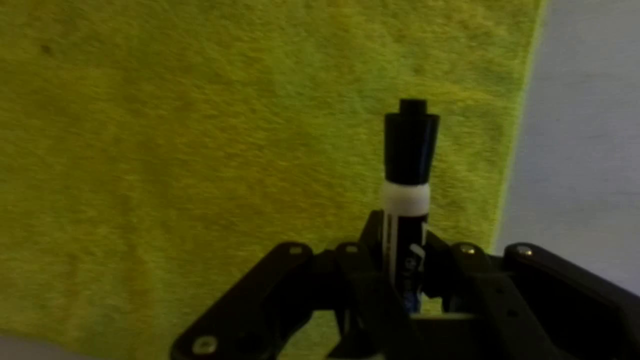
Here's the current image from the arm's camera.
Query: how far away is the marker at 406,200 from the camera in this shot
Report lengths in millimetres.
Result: Estimated at 121 millimetres.
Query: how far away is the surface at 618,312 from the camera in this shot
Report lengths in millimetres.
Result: Estimated at 95 millimetres.
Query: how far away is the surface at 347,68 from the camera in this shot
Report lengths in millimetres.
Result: Estimated at 167 millimetres.
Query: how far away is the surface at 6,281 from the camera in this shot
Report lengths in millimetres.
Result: Estimated at 190 millimetres.
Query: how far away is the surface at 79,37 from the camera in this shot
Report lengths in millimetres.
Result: Estimated at 168 millimetres.
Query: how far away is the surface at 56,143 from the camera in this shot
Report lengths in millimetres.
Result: Estimated at 177 millimetres.
